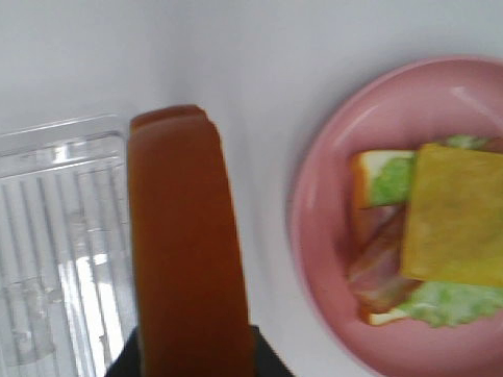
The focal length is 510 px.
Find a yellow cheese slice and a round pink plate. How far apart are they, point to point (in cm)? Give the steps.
Yellow cheese slice: pixel (467, 233), depth: about 31.0 cm
Round pink plate: pixel (429, 99), depth: about 33.2 cm
Offset across the image: about 8.7 cm
Depth offset = 33.2 - 31.0 = 2.2 cm
Total distance = sqrt(offset across the image^2 + depth offset^2) = sqrt(8.7^2 + 2.2^2) = 9.0 cm
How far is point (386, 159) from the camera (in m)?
0.315
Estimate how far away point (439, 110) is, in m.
0.335
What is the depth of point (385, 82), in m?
0.310
